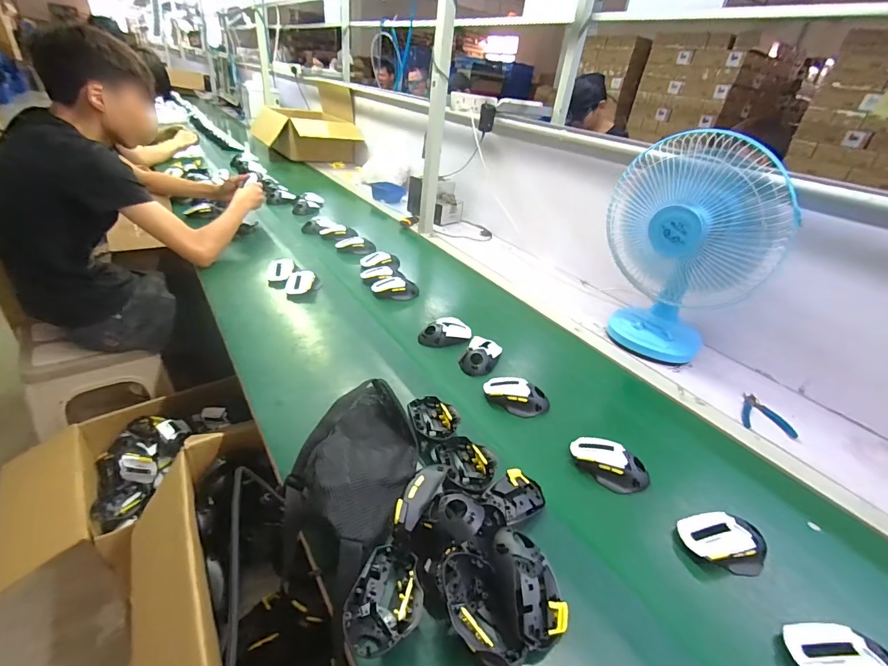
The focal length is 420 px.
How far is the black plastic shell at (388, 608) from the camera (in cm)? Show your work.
Edge pixels: (412, 553), (358, 657)
True size: about 12.8 cm
Apparent size = sqrt((412 - 358)^2 + (657 - 553)^2) = 117 px
Depth = focal length * true size / apparent size = 420 * 12.8 / 117 = 45.9 cm
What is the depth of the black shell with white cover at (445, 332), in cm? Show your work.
Edge pixels: (417, 340), (471, 329)
True size: about 11.9 cm
Apparent size = sqrt((471 - 417)^2 + (340 - 329)^2) = 55 px
Depth = focal length * true size / apparent size = 420 * 11.9 / 55 = 90.9 cm
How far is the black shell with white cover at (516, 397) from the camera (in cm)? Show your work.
Edge pixels: (487, 380), (547, 411)
True size: about 12.3 cm
Apparent size = sqrt((547 - 487)^2 + (411 - 380)^2) = 68 px
Depth = focal length * true size / apparent size = 420 * 12.3 / 68 = 76.0 cm
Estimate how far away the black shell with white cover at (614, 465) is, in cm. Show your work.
Edge pixels: (576, 438), (645, 489)
True size: about 13.3 cm
Apparent size = sqrt((645 - 576)^2 + (489 - 438)^2) = 86 px
Depth = focal length * true size / apparent size = 420 * 13.3 / 86 = 65.0 cm
